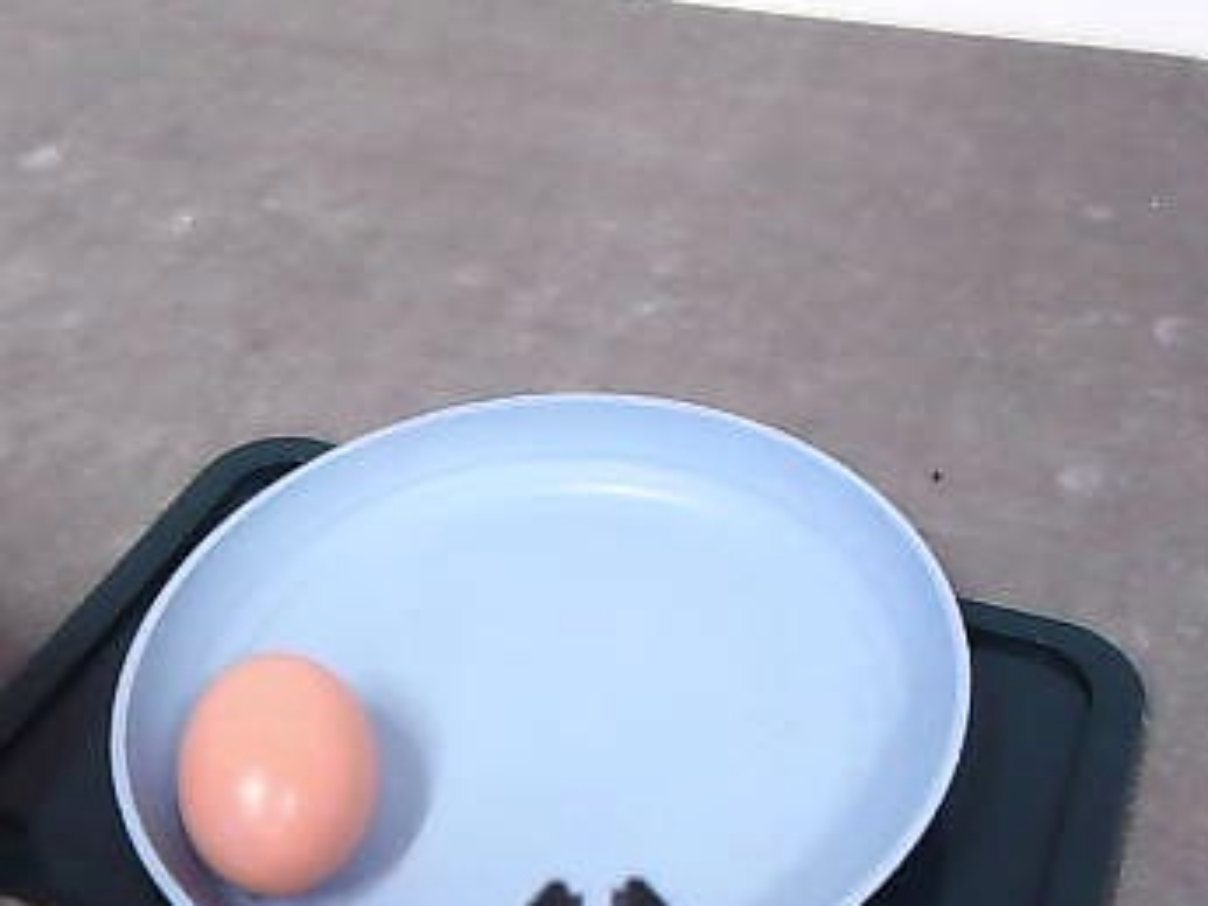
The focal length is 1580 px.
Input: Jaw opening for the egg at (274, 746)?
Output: 4.2 cm.
